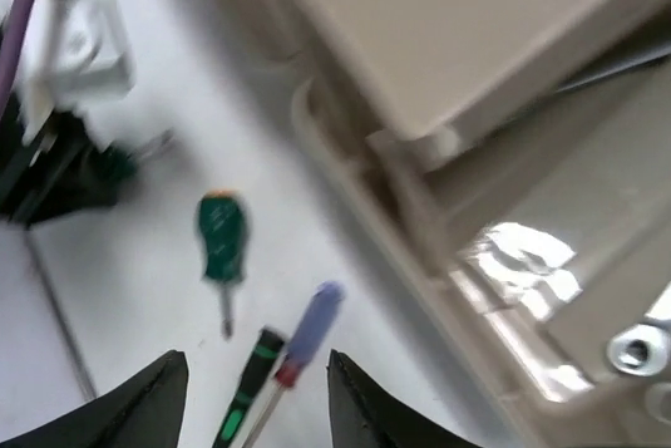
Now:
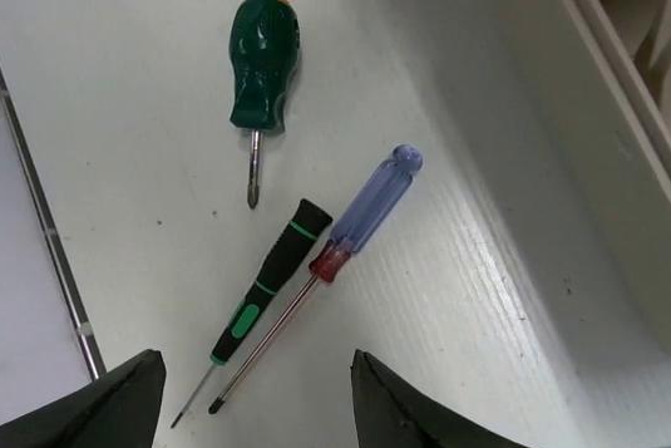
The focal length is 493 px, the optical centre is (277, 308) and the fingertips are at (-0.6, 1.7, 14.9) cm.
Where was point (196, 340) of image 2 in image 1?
[197, 443]
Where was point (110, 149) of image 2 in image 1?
[121, 302]
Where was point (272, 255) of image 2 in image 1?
[246, 371]
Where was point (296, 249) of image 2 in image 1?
[263, 365]
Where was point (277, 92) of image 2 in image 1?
[234, 255]
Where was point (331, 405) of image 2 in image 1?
out of view
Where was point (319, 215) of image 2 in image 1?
[275, 338]
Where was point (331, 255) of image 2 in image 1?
[289, 366]
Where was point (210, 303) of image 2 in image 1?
[205, 412]
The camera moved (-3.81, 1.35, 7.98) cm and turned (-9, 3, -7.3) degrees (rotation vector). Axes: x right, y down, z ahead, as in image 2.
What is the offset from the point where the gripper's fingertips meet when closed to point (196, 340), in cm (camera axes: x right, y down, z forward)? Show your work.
Same point in image 1: (197, 443)
Lens distortion: small
Without the rotation = (197, 443) rotated by (9, -3, 7.3) degrees = (162, 351)
Shift in x = 162 - 196 = -34 px
Pixels from centre = 162 - 277 = -115 px
Depth = (focal length × move right - pixels from centre × move ahead) / shift = (493 × (-3.81) - (-115) × 7.98) / (-34) = (-1878.33 - (-917.7)) / (-34) = -960.63 / (-34) = 28.3 cm
Right of the camera = (x - centre x) × depth / focal length = (196 - 277) × 28.3 / 493 = -4.6 cm
Down from the camera = (y - centre y) × depth / focal length = (340 - 308) × 28.3 / 493 = 1.8 cm
From the fingertips = (right, down, depth) - fingertips = (-4.6, 1.8, 28.3) - (-0.6, 1.7, 14.9) = (-4.0, 0.1, 13.4) cm
Between the fingers? no
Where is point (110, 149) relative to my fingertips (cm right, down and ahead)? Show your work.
Same point in image 1: (121, 302)
Lens distortion: small
Without the rotation = (121, 302) rotated by (9, -3, 7.3) degrees = (96, 201)
Shift in y = 201 - 149 = 52 px
Pixels from centre = 201 - 308 = -107 px
Depth = (focal length × move down - pixels from centre × move ahead) / shift = (493 × 1.35 - (-107) × 7.98) / 52 = (665.55 - (-853.86)) / 52 = 1519.41 / 52 = 29.2 cm
Right of the camera = (x - centre x) × depth / focal length = (110 - 277) × 29.2 / 493 = -9.9 cm
Down from the camera = (y - centre y) × depth / focal length = (149 - 308) × 29.2 / 493 = -9.4 cm
From the fingertips = (right, down, depth) - fingertips = (-9.9, -9.4, 29.2) - (-0.6, 1.7, 14.9) = (-9.3, -11.1, 14.3) cm
Between the fingers? no
